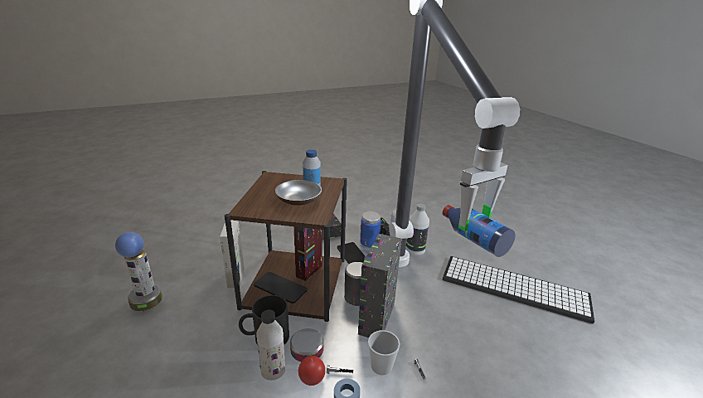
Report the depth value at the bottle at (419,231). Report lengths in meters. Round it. 1.3 m.
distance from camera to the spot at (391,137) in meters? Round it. 2.5 m.
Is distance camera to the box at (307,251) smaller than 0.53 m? No.
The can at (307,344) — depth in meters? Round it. 1.0 m.
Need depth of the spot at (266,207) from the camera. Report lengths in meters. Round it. 1.0 m.
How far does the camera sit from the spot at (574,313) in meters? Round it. 1.1 m.
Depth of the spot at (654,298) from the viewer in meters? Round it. 1.2 m.
